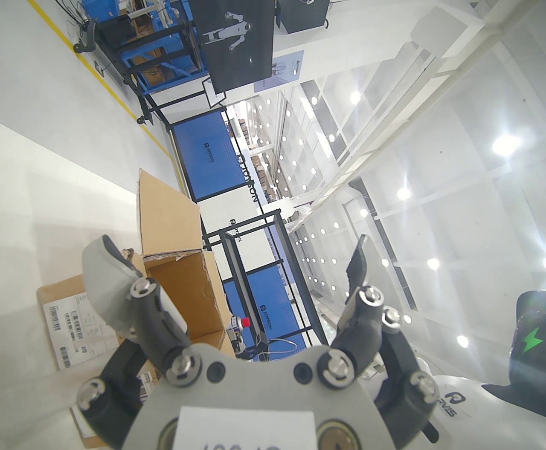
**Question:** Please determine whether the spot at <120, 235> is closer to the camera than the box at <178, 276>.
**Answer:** yep

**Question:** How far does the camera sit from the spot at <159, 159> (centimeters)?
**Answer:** About 280.8 cm from the camera.

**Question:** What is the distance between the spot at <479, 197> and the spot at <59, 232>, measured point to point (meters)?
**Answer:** 5.393 m

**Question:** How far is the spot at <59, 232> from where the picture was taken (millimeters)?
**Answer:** Looks like 323 mm.

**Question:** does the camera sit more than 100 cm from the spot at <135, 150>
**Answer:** yep

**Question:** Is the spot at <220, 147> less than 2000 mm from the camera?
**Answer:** nope

